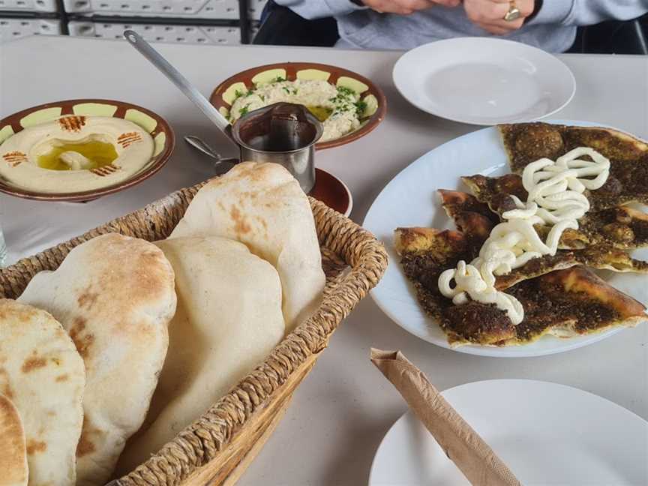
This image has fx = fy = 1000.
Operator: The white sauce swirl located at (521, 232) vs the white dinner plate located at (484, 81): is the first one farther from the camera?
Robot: no
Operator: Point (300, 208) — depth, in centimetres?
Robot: 74.5 cm
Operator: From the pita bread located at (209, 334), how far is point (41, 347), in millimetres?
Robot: 114 mm
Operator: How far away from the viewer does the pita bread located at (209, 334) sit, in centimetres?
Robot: 69.9 cm
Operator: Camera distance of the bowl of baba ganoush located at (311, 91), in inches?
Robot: 42.5 in
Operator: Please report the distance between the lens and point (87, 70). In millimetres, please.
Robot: 1194 mm
